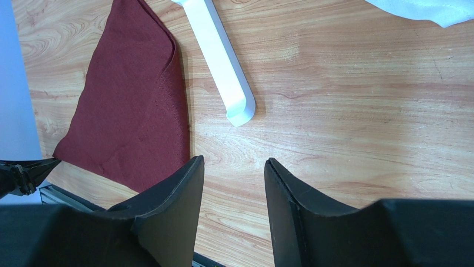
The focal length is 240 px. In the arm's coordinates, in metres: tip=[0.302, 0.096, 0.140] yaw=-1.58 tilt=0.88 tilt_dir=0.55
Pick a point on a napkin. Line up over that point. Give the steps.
Napkin: at (128, 111)
Where the gripper would land: (298, 131)
Gap right in the picture ≈ -0.299 m
Gap up in the picture ≈ 0.010 m
Picture right, in the arm's axes = (cos(yaw), sin(yaw)) = (cos(-1.58), sin(-1.58)) = (-0.009, -1.000)
Picture up, in the arm's axes = (-sin(yaw), cos(yaw)) = (1.000, -0.009)
Move = gap right * picture right + gap up * picture up = -0.299 * (-0.009, -1.000) + 0.010 * (1.000, -0.009) = (0.013, 0.299) m
New position = tip + move = (0.302, 0.096) + (0.013, 0.299) = (0.315, 0.395) m
Length of the move = sqrt(0.013^2 + 0.299^2) = 0.299 m
Already lined up (within 0.02 m)? 0.299 >= 0.02, so no
